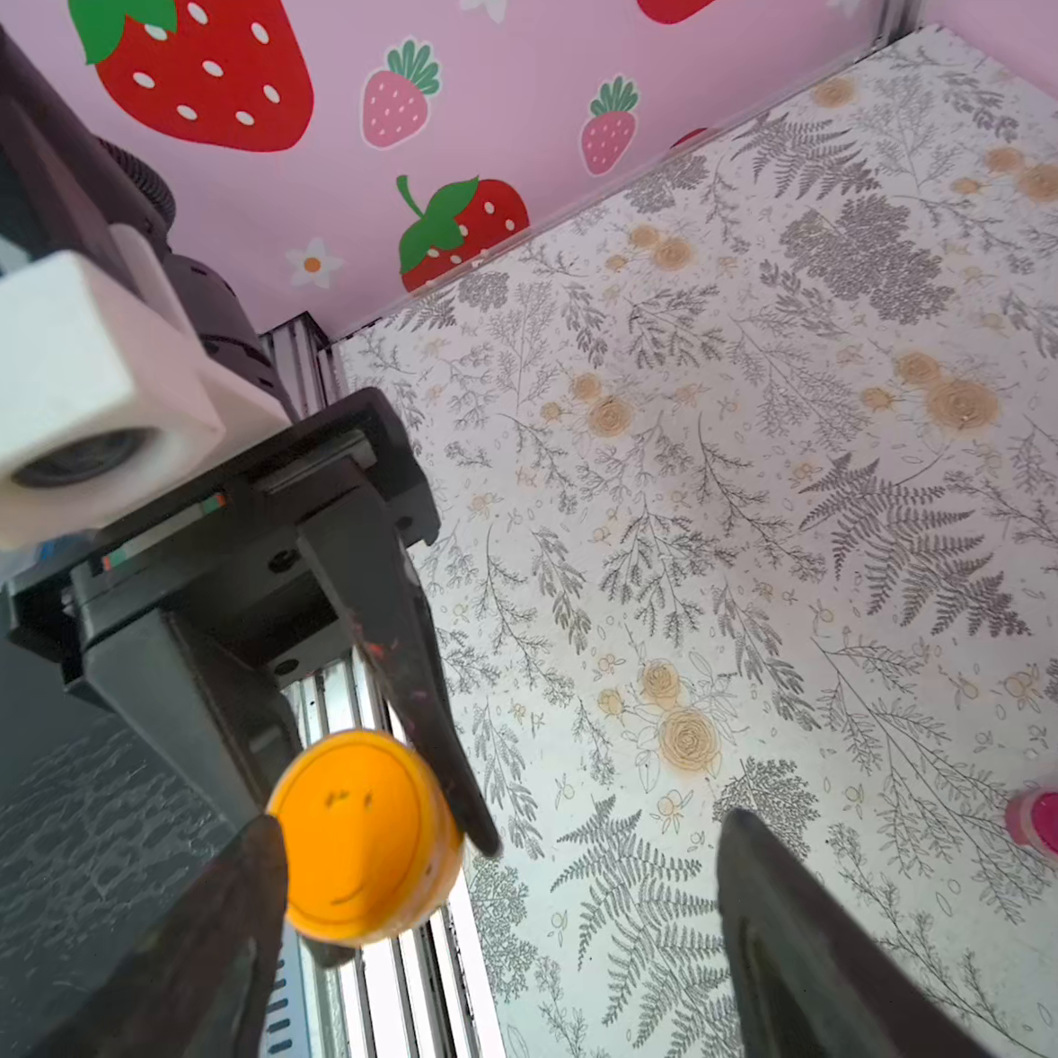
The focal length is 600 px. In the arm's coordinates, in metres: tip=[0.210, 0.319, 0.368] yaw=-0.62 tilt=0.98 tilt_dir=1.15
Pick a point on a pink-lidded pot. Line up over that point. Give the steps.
Pink-lidded pot: pixel (1054, 820)
Spot straight below the gripper: (651, 857)
Error right in the picture ≈ 0.213 m
Error up in the picture ≈ 0.018 m
Picture right, in the arm's axes = (cos(yaw), sin(yaw)) = (cos(-0.62), sin(-0.62)) = (0.814, -0.581)
Picture up, in the arm's axes = (-sin(yaw), cos(yaw)) = (0.581, 0.814)
Move = error right × picture right + error up × picture up = 0.213 × (0.814, -0.581) + 0.018 × (0.581, 0.814) = (0.184, -0.109) m
Target = tip + move = (0.210, 0.319) + (0.184, -0.109) = (0.394, 0.210) m
Distance to move = √(0.184² + (-0.109)²) = 0.214 m
Already lined up (within 0.02 m)? 0.214 ≥ 0.02, so no
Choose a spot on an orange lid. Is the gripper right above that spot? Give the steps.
Orange lid: pixel (359, 808)
Spot straight below the gripper: (651, 857)
Error right in the picture ≈ -0.027 m
Error up in the picture ≈ 0.007 m
Picture right, in the arm's axes = (cos(yaw), sin(yaw)) = (cos(-0.62), sin(-0.62)) = (0.814, -0.581)
Picture up, in the arm's axes = (-sin(yaw), cos(yaw)) = (0.581, 0.814)
Move = error right × picture right + error up × picture up = -0.027 × (0.814, -0.581) + 0.007 × (0.581, 0.814) = (-0.018, 0.021) m
Target = tip + move = (0.210, 0.319) + (-0.018, 0.021) = (0.192, 0.340) m
Distance to move = √((-0.018)² + 0.021²) = 0.028 m
Lined up (within 0.02 m)? 0.028 ≥ 0.02, so no
